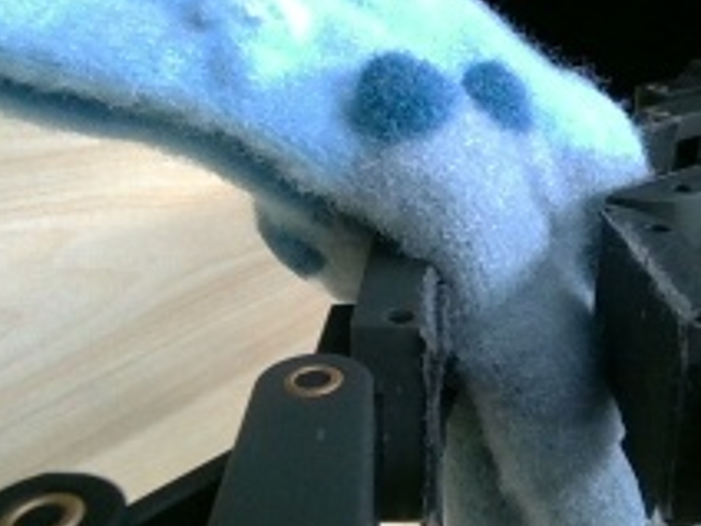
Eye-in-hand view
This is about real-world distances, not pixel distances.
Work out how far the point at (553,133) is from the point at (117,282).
0.196 m.
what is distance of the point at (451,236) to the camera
0.083 m.
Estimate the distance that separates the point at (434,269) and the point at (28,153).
0.222 m.
